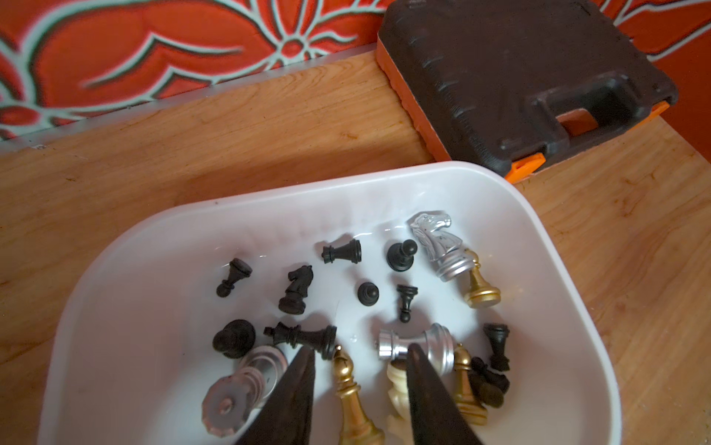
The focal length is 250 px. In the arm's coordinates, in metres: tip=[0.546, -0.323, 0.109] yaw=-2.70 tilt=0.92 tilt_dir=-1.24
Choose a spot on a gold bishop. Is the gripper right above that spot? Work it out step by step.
Gold bishop: at (348, 388)
Where the gripper would land: (342, 350)
Gap right in the image ~ 0.003 m
Gap up in the image ~ -0.019 m
Image right, in the arm's axes = (cos(yaw), sin(yaw)) = (cos(-2.70), sin(-2.70)) = (-0.904, -0.427)
Image up, in the arm's axes = (-sin(yaw), cos(yaw)) = (0.427, -0.904)
Move = gap right * image right + gap up * image up = 0.003 * (-0.904, -0.427) + (-0.019) * (0.427, -0.904) = (-0.011, 0.016) m
Goal = tip + move = (0.546, -0.323) + (-0.011, 0.016) = (0.535, -0.307) m
Distance to move = sqrt((-0.011)**2 + 0.016**2) = 0.019 m
Lined up (within 0.02 m)? 0.019 < 0.02, so yes
